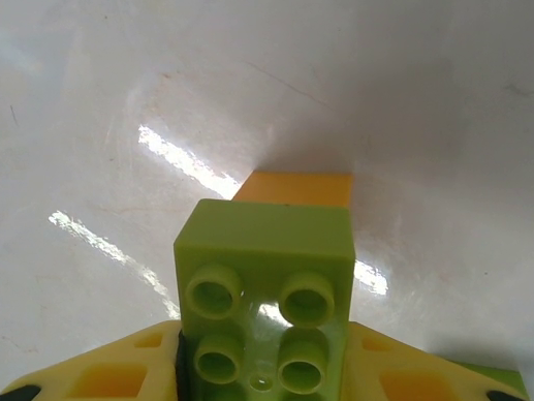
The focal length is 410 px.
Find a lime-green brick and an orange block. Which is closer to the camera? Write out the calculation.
Lime-green brick: at (263, 269), depth: about 6.9 cm
Orange block: at (295, 188), depth: about 11.8 cm
Compare the depths: 6.9 < 11.8
Closer: lime-green brick
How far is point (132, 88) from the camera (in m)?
0.13
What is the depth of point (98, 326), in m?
0.19
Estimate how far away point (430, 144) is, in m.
0.11
